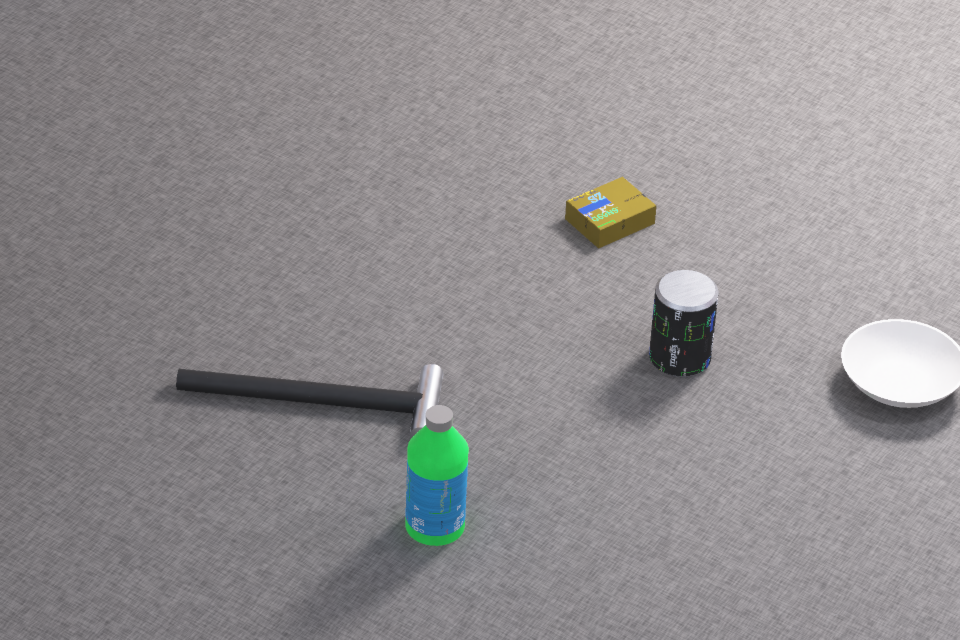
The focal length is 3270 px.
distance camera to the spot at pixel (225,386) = 3.80 meters
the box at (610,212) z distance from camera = 4.05 meters
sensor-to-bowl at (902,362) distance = 3.89 meters
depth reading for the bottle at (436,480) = 3.57 meters
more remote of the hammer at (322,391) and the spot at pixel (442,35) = the spot at pixel (442,35)
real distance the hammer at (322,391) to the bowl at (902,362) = 0.69 meters
